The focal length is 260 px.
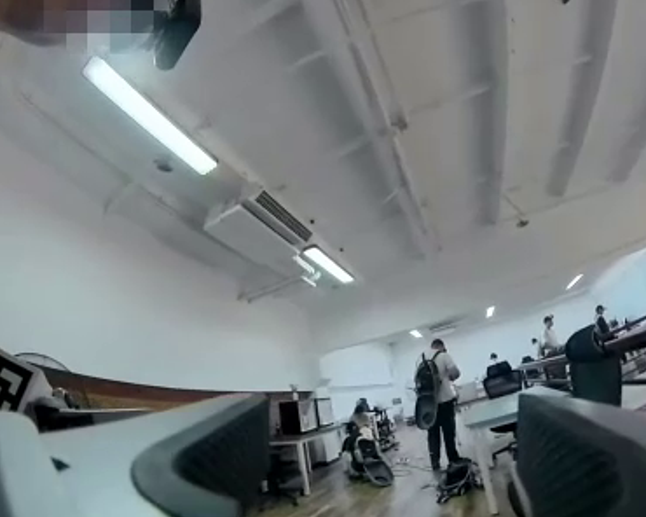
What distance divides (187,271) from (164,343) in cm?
98.8

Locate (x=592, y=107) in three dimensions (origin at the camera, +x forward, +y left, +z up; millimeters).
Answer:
(1971, -3278, 2038)

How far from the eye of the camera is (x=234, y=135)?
2.522m

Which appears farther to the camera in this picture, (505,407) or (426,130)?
(426,130)

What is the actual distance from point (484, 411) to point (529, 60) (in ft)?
11.947

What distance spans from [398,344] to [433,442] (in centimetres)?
338.5

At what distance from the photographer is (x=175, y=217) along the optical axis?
10.025ft

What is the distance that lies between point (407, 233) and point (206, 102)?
10.781 feet

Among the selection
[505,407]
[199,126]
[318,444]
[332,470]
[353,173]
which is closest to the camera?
[505,407]

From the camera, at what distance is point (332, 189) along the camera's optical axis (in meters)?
3.238

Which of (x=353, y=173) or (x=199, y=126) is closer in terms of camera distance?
(x=199, y=126)

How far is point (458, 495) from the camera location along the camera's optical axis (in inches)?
65.81

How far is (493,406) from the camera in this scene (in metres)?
1.916

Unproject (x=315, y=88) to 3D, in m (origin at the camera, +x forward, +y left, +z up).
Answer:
(2.197, 0.127, 1.536)

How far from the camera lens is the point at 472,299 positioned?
397.7 cm

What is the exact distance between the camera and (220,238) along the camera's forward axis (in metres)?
2.752

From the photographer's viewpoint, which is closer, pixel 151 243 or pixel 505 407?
pixel 505 407

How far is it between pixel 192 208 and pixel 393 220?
8.830ft

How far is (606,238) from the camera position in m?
2.954

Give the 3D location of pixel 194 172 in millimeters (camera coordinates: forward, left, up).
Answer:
(2617, 1329, 869)

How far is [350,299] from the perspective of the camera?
16.947 ft

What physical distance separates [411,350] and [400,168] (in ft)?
15.336

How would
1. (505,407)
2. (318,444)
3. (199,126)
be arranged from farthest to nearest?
1. (318,444)
2. (199,126)
3. (505,407)
